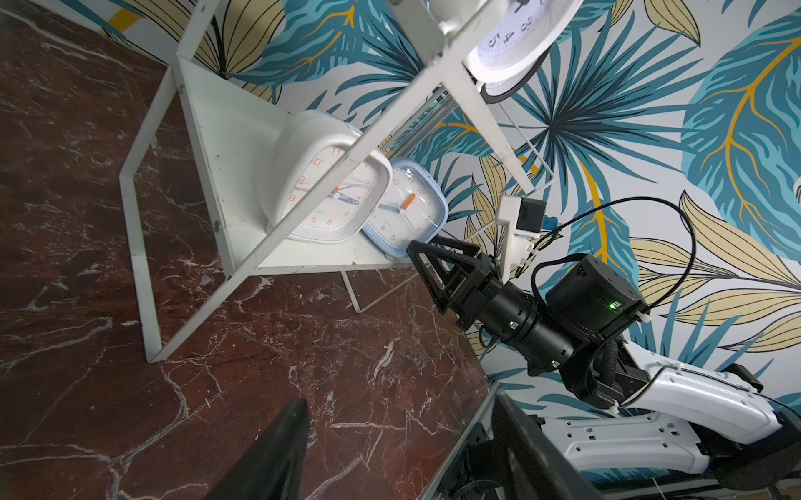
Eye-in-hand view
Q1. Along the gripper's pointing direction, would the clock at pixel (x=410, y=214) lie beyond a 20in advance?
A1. No.

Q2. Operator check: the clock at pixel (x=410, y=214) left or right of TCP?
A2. Right.

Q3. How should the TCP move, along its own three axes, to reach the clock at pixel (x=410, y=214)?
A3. Right by 0.5in; down by 1.1in; forward by 9.8in.

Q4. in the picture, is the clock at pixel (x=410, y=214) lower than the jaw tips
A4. No.

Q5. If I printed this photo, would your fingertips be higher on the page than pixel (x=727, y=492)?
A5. Yes.

